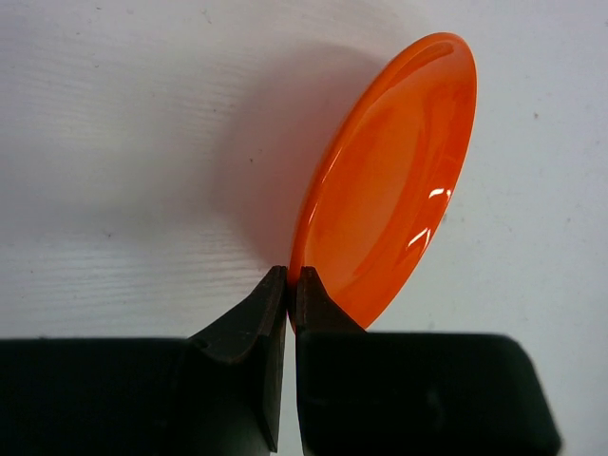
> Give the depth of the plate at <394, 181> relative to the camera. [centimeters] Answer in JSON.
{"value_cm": 20.8}
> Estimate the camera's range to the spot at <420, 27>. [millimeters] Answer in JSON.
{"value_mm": 196}
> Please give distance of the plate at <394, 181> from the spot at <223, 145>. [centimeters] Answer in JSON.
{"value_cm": 9.5}
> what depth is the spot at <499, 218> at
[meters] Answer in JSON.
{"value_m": 0.263}
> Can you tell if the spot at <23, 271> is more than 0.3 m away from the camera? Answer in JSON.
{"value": false}
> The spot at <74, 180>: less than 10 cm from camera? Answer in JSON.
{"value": false}
